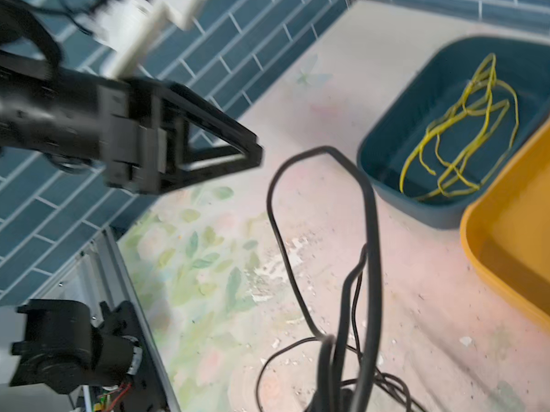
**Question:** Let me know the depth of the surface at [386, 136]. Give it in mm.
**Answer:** 411

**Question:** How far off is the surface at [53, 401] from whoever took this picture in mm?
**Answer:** 538

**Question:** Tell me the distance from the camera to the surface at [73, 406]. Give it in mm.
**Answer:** 505

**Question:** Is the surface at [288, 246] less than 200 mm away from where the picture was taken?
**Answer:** no

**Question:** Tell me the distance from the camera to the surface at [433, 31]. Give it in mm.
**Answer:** 525

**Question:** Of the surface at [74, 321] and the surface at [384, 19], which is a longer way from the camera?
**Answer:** surface at [384, 19]

